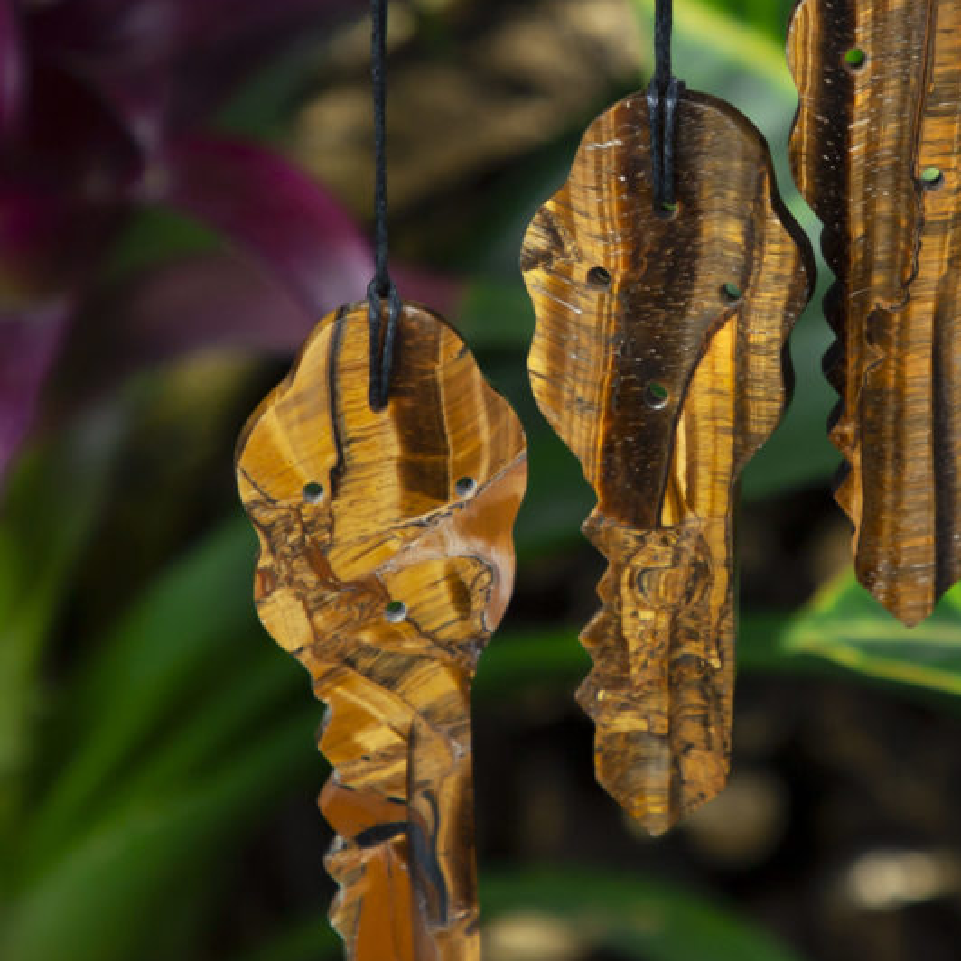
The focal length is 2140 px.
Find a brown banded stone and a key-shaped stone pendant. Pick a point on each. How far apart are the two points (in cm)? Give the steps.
Brown banded stone: at (663, 421), depth ≈ 18.9 cm
Key-shaped stone pendant: at (923, 208), depth ≈ 18.7 cm
Gap in the image plane ≈ 2.9 cm
Depth gap = 18.9 − 18.7 = 0.2 cm
Total distance = √(gap in the image plane² + depth gap²) = √(2.9² + 0.2²) = 2.9 cm
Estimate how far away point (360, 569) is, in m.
0.192
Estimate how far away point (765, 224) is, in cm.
18.4
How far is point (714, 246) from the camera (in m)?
0.185
